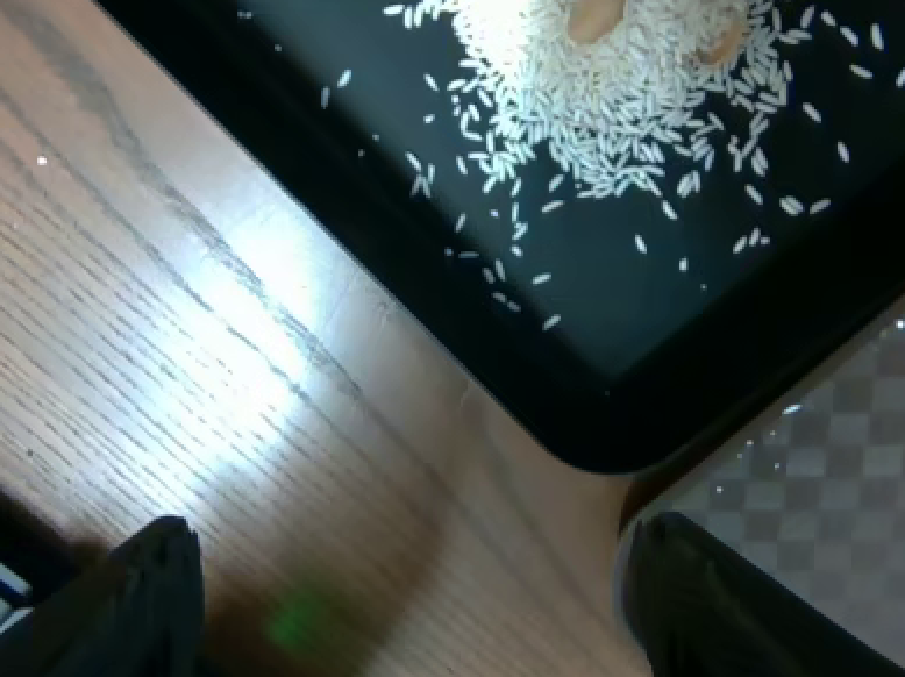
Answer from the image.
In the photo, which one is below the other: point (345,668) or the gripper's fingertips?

point (345,668)

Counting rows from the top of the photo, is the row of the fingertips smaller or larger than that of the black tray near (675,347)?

larger

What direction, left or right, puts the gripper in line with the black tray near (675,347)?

right

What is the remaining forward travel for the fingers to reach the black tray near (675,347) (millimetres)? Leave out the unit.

139

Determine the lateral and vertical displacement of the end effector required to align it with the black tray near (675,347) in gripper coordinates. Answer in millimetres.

85 right / 52 down

